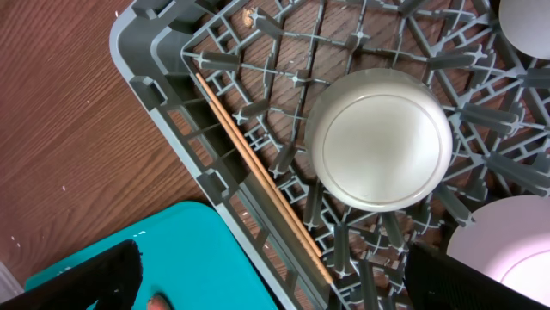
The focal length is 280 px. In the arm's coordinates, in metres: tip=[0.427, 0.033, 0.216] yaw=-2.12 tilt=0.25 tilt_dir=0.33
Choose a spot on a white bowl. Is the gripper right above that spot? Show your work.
White bowl: pixel (379, 139)
Spot straight below the gripper: (307, 152)
Offset right in the picture: about 0.052 m
Offset up in the picture: about 0.017 m
Picture right, in the arm's axes = (cos(yaw), sin(yaw)) = (cos(-2.12), sin(-2.12)) = (-0.522, -0.853)
Picture up, in the arm's axes = (-sin(yaw), cos(yaw)) = (0.853, -0.522)
Move = offset right * picture right + offset up * picture up = 0.052 * (-0.522, -0.853) + 0.017 * (0.853, -0.522) = (-0.013, -0.053) m
Goal = tip + move = (0.427, 0.033) + (-0.013, -0.053) = (0.414, -0.020) m
Distance to move = sqrt((-0.013)^2 + (-0.053)^2) = 0.055 m
Lined up (within 0.02 m)? 0.055 >= 0.02, so no
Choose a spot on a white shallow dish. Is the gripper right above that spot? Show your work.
White shallow dish: pixel (501, 245)
Spot straight below the gripper: (307, 152)
Offset right in the picture: about 0.149 m
Offset up in the picture: about -0.063 m
Picture right, in the arm's axes = (cos(yaw), sin(yaw)) = (cos(-2.12), sin(-2.12)) = (-0.522, -0.853)
Picture up, in the arm's axes = (-sin(yaw), cos(yaw)) = (0.853, -0.522)
Move = offset right * picture right + offset up * picture up = 0.149 * (-0.522, -0.853) + (-0.063) * (0.853, -0.522) = (-0.132, -0.094) m
Goal = tip + move = (0.427, 0.033) + (-0.132, -0.094) = (0.295, -0.061) m
Distance to move = sqrt((-0.132)^2 + (-0.094)^2) = 0.162 m
Lined up (within 0.02 m)? 0.162 >= 0.02, so no
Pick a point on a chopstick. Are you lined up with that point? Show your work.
Chopstick: pixel (237, 138)
Spot straight below the gripper: (307, 152)
Offset right in the picture: about -0.080 m
Offset up in the picture: about -0.004 m
Picture right, in the arm's axes = (cos(yaw), sin(yaw)) = (cos(-2.12), sin(-2.12)) = (-0.522, -0.853)
Picture up, in the arm's axes = (-sin(yaw), cos(yaw)) = (0.853, -0.522)
Move = offset right * picture right + offset up * picture up = -0.080 * (-0.522, -0.853) + (-0.004) * (0.853, -0.522) = (0.038, 0.070) m
Goal = tip + move = (0.427, 0.033) + (0.038, 0.070) = (0.465, 0.103) m
Distance to move = sqrt(0.038^2 + 0.070^2) = 0.080 m
Lined up (within 0.02 m)? 0.080 >= 0.02, so no
